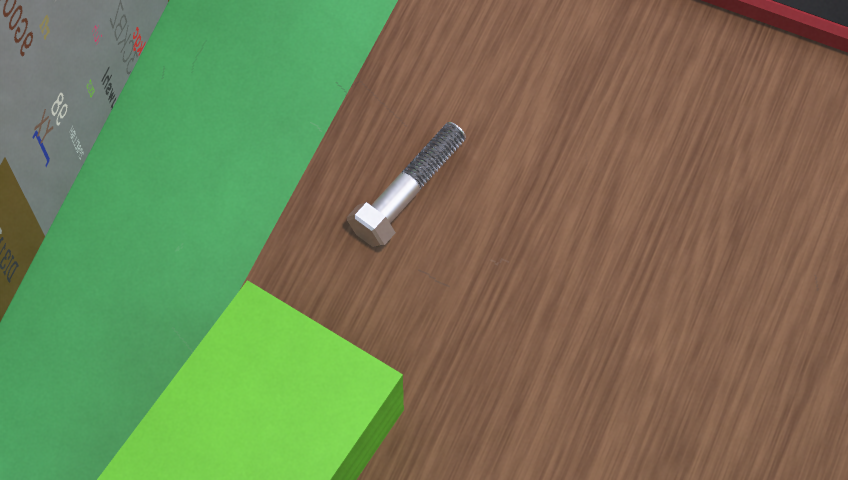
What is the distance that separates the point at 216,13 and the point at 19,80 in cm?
7.4

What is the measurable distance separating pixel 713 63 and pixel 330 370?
12.2 centimetres

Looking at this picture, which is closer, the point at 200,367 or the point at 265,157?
the point at 200,367

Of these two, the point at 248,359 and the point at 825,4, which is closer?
the point at 248,359

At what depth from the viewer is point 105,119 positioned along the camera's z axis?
0.357 metres

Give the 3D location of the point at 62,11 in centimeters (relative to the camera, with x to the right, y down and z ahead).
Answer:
(-7.3, -4.6, 31.6)

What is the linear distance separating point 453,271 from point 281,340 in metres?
0.048

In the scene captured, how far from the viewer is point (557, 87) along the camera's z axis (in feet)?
1.188

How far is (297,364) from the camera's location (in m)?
0.310

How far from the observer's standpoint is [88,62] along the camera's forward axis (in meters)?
0.337

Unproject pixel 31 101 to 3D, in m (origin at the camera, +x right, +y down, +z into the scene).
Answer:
(-0.079, -0.028, 0.315)

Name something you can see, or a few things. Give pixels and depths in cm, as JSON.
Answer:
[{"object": "bolt", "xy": [404, 188], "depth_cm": 34.2}]

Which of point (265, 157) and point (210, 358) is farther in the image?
point (265, 157)

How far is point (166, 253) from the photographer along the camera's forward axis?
34.4 centimetres

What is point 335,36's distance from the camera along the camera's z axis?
36.8 centimetres

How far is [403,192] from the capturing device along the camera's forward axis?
34.2cm

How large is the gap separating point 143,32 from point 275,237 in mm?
60

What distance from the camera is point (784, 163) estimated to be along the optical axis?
1.160ft
